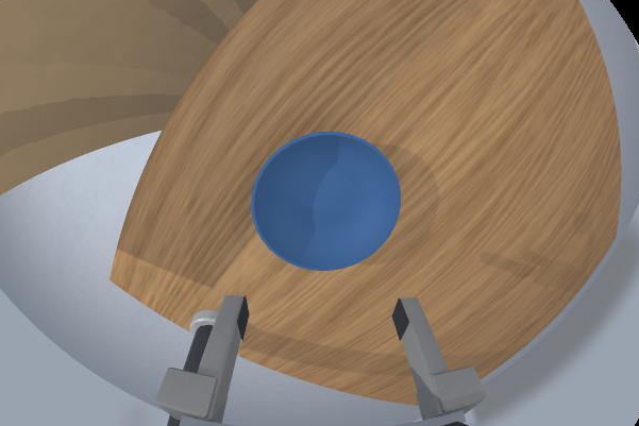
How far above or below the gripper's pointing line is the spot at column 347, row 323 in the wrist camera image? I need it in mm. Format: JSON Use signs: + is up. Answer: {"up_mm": -208}
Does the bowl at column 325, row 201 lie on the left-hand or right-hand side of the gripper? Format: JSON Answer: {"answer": "right"}
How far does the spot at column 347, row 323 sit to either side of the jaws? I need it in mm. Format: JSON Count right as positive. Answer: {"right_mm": 57}
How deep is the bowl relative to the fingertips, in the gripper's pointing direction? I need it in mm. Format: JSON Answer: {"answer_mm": 153}
